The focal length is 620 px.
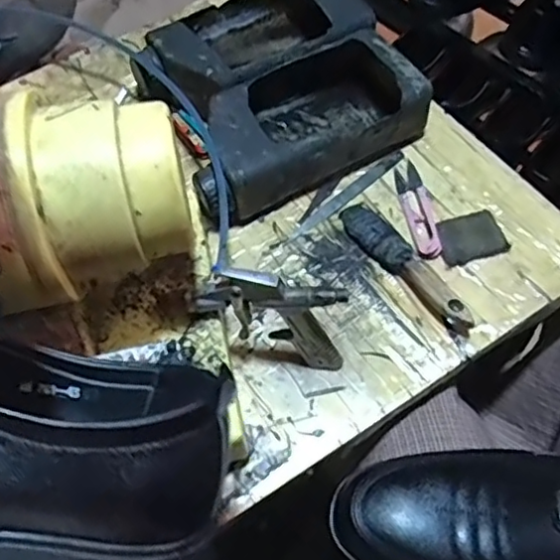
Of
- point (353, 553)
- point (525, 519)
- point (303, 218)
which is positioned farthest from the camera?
point (303, 218)

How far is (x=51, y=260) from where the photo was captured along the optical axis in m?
0.329

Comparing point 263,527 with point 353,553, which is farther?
point 263,527

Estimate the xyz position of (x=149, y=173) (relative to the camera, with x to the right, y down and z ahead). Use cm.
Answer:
(-7.0, -5.7, 33.3)

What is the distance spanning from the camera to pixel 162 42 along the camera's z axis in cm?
58.9

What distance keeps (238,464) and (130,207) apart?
20.9cm

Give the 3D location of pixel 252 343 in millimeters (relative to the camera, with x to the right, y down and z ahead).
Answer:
(-22, 50, 498)

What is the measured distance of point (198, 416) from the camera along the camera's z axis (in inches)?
11.34

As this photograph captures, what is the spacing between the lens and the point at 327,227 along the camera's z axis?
1.795 feet

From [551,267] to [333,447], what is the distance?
9.33 inches

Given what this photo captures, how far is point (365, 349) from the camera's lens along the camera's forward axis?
0.487 metres

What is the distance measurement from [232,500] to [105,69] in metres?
0.468

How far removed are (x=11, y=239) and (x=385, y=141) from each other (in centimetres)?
36.3

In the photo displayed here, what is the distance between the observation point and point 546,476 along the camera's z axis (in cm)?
38.4

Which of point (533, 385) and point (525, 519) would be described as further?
point (533, 385)

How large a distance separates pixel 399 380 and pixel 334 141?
210 millimetres

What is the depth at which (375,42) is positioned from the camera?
57.5 cm

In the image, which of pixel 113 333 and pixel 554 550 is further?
pixel 113 333

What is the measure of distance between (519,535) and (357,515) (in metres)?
0.096

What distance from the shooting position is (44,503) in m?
0.264

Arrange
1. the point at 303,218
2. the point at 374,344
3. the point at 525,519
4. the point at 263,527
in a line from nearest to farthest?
the point at 525,519 → the point at 374,344 → the point at 303,218 → the point at 263,527

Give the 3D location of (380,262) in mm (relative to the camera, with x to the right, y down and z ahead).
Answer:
(85, -15, 522)

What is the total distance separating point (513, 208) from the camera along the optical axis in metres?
0.550
